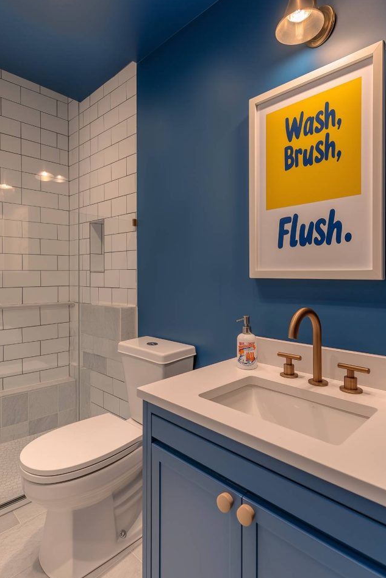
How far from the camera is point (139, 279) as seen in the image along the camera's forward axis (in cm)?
200

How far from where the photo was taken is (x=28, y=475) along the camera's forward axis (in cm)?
132

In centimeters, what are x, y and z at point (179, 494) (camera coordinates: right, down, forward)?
(-4, 59, 96)

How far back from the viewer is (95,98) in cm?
234

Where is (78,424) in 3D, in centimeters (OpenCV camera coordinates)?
(-56, 66, 164)

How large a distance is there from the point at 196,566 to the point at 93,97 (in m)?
2.67

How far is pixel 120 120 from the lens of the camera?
2.11 metres

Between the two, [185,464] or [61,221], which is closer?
[185,464]

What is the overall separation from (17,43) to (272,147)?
5.59 ft

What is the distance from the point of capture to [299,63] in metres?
1.22

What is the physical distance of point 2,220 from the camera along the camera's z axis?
88.1 inches

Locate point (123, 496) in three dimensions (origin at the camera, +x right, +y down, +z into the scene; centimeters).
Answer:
(-33, 99, 161)

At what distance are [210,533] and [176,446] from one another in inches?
8.8

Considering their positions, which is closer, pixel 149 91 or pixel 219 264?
pixel 219 264

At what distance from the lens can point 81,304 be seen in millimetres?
2368

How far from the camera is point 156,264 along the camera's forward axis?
6.13ft

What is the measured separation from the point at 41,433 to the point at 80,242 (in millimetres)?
1388

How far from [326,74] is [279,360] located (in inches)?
40.2

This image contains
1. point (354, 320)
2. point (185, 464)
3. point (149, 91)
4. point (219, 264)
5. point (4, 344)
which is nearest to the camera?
point (185, 464)

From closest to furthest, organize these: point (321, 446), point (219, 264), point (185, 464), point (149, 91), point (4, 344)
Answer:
point (321, 446)
point (185, 464)
point (219, 264)
point (149, 91)
point (4, 344)

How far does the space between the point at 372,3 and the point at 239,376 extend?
1291mm

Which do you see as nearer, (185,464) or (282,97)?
(185,464)

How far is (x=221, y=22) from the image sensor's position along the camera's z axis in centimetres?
149
